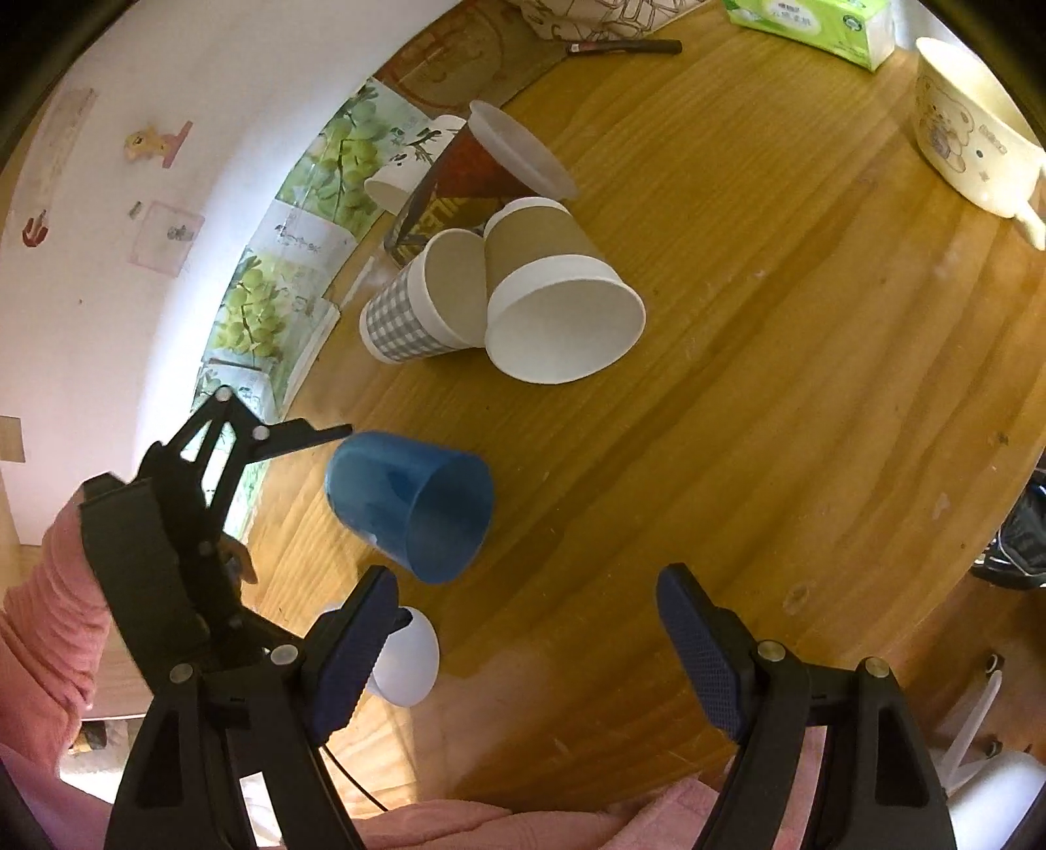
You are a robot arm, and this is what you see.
Q1. In three-dimensional space, how far apart are the white cup at pixel (430, 311) and the blue plastic cup at pixel (416, 500)?
(a) 9.3 centimeters (b) 18.4 centimeters
A1. (a)

Q2. How far does the camera sit from the blue plastic cup at pixel (416, 500)?
(a) 32.8 centimeters (b) 58.0 centimeters (c) 18.5 centimeters (d) 102.6 centimeters
A2. (c)

Q3. Would the blue plastic cup at pixel (416, 500) go between two walls 8 centimeters apart?
(a) No (b) Yes
A3. (b)

